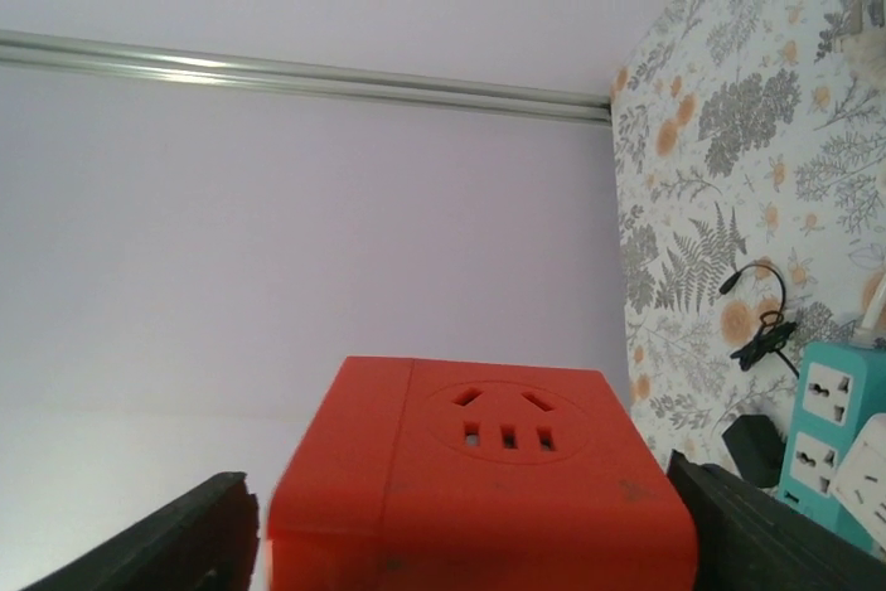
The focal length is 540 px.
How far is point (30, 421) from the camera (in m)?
0.601
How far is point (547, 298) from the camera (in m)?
0.736
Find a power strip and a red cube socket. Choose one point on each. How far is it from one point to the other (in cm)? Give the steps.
Power strip: at (852, 378), depth ≈ 33.4 cm
Red cube socket: at (474, 490), depth ≈ 7.8 cm
Difference across the image ≈ 24.3 cm
Depth difference = 33.4 − 7.8 = 25.6 cm
Distance = √(difference across the image² + depth difference²) = √(24.3² + 25.6²) = 35.3 cm
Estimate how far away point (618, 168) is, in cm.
71.9
